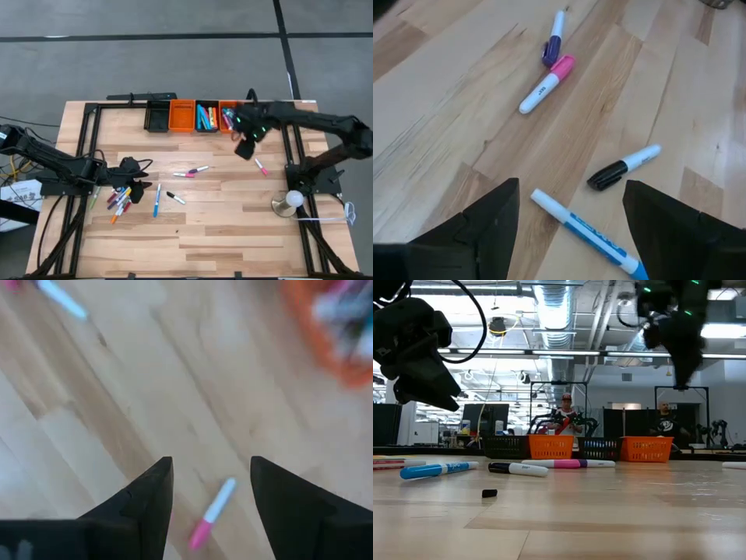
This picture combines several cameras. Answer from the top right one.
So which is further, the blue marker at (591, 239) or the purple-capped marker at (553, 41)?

Comparing the purple-capped marker at (553, 41) and the blue marker at (591, 239), the more distant object is the purple-capped marker.

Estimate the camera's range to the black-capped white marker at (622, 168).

The black-capped white marker at (622, 168) appears at a camera distance of 22.2 cm.

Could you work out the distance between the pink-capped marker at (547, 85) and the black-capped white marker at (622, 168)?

The segment joining the pink-capped marker at (547, 85) and the black-capped white marker at (622, 168) has a length of 9.7 cm.

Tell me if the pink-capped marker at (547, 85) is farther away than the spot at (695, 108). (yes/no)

No.

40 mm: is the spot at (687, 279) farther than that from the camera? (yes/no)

Yes.

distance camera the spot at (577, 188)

The z-distance from the camera to the spot at (577, 188) is 21.2 cm.

